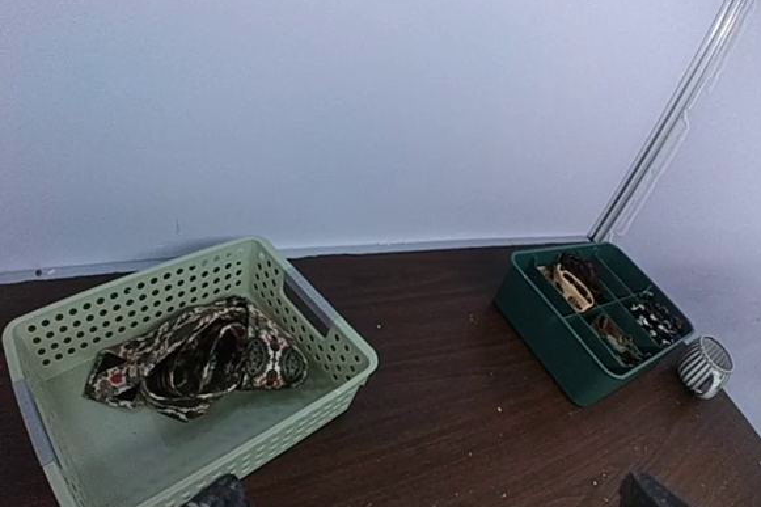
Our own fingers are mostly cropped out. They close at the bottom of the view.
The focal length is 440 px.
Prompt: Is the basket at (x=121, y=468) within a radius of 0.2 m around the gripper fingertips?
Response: No

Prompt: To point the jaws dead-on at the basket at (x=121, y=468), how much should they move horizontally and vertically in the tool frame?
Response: 0.272 m to the left; 0.185 m down

